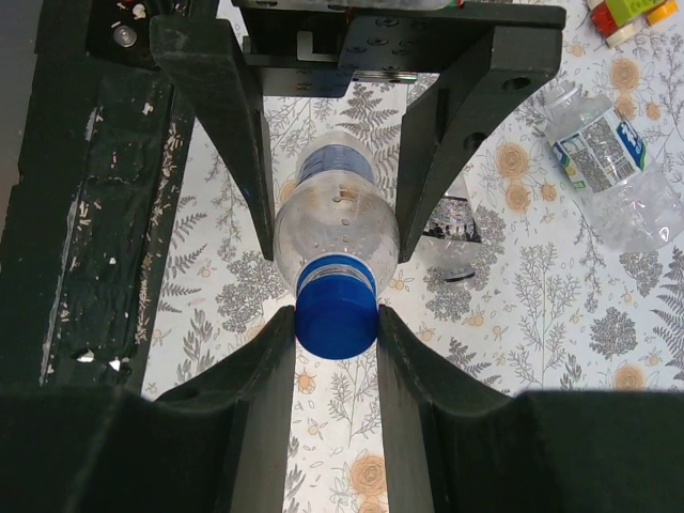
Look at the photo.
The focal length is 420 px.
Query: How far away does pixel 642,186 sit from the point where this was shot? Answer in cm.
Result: roughly 41.3 cm
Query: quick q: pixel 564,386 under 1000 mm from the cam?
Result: yes
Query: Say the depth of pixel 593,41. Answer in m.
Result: roughly 0.483 m
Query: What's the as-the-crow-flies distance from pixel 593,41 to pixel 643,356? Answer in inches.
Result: roughly 14.6 in
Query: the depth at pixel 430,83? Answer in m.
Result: roughly 0.447 m
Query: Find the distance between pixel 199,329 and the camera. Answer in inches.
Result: roughly 15.8 in
